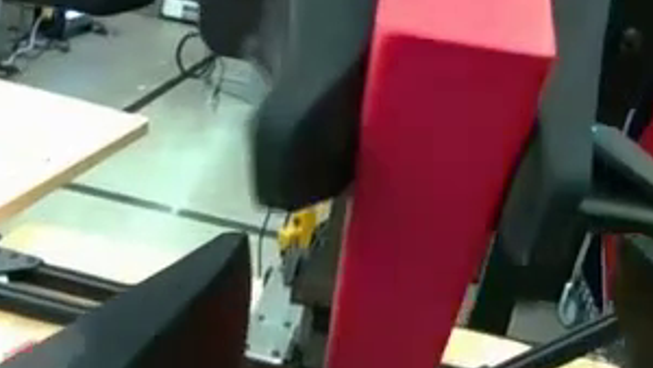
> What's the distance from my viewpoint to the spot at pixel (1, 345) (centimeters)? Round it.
The spot at pixel (1, 345) is at a depth of 69 cm.
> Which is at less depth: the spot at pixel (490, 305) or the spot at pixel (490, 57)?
Looking at the spot at pixel (490, 305) and the spot at pixel (490, 57), the camera sits closer to the spot at pixel (490, 57).
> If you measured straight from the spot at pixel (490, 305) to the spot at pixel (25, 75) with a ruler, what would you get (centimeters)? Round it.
The 3D distance between the spot at pixel (490, 305) and the spot at pixel (25, 75) comes to 348 cm.
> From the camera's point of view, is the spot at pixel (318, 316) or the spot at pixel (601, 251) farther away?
Looking at the spot at pixel (601, 251) and the spot at pixel (318, 316), the one further back is the spot at pixel (601, 251).
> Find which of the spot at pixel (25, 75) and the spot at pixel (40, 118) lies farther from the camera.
Checking the spot at pixel (25, 75) against the spot at pixel (40, 118), the farther from the camera turns out to be the spot at pixel (25, 75).
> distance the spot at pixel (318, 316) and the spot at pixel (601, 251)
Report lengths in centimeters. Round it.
The direct distance between the spot at pixel (318, 316) and the spot at pixel (601, 251) works out to 204 cm.
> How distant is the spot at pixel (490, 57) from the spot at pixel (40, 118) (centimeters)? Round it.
The spot at pixel (40, 118) and the spot at pixel (490, 57) are 116 cm apart.
